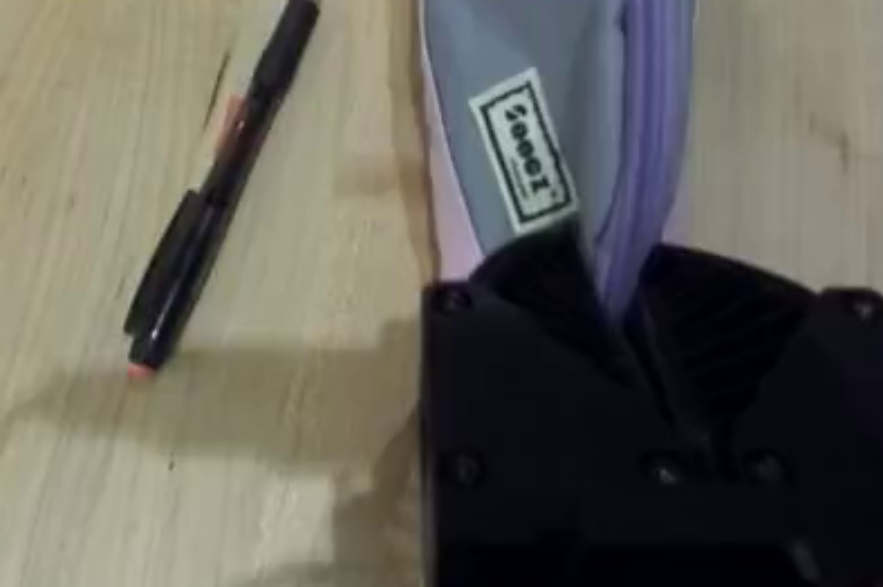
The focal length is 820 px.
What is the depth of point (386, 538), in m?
0.228
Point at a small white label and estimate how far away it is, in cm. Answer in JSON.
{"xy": [512, 110], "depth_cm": 21.0}
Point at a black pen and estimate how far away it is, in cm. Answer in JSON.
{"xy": [187, 247], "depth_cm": 24.3}
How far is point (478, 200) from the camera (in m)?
0.214
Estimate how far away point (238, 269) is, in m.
0.249
